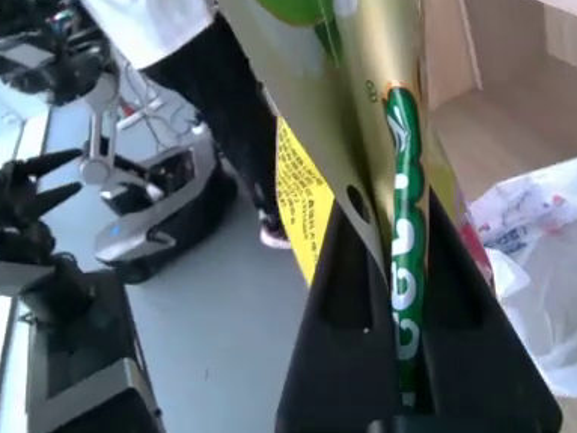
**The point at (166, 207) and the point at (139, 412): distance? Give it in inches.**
About 45.2 in.

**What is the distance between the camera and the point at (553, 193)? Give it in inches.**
Somewhere near 22.9 in.

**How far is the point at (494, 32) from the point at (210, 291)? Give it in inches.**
About 54.5 in, straight-line.

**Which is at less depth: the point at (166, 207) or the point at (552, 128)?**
The point at (552, 128).

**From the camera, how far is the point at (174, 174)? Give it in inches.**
Depth: 71.3 in.

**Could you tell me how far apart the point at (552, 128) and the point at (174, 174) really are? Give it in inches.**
Straight line: 53.8 in.

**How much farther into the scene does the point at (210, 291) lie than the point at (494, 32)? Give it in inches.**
I'd say 42.5 in.

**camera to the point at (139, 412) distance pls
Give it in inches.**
Roughly 26.6 in from the viewpoint.

